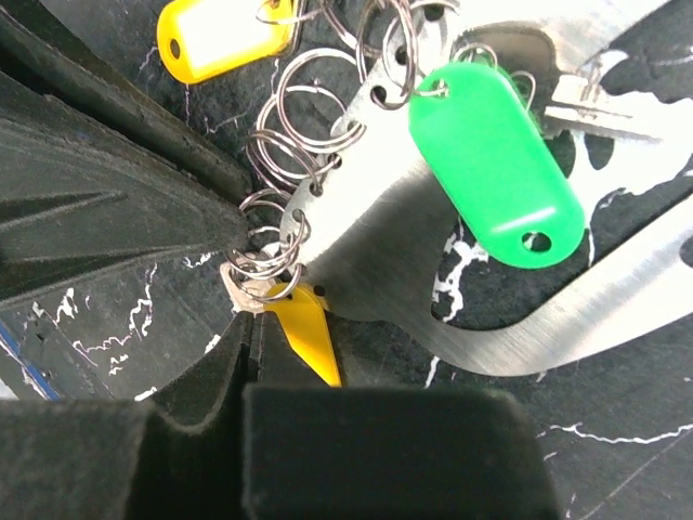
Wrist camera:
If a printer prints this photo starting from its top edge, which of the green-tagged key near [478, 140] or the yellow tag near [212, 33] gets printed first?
The yellow tag.
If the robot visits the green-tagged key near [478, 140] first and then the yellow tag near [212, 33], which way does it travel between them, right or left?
Left.
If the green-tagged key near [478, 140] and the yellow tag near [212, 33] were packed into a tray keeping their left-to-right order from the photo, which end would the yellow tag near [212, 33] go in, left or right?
Left.
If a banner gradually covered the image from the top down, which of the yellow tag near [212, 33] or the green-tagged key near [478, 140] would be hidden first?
The yellow tag.
